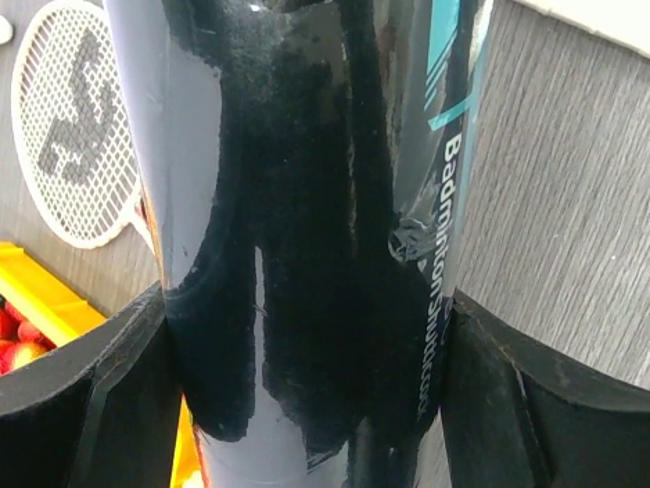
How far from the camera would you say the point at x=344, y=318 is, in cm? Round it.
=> 9
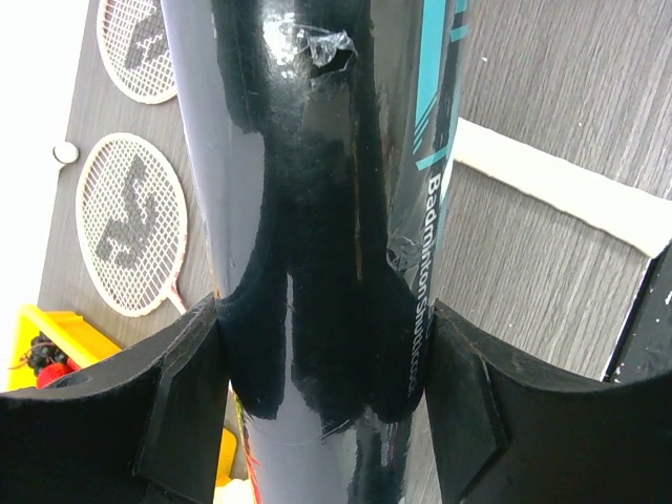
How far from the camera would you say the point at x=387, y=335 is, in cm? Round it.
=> 10
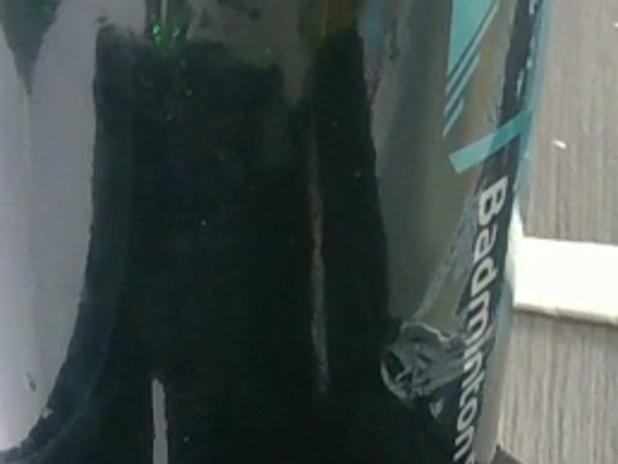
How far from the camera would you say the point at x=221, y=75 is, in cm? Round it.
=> 8
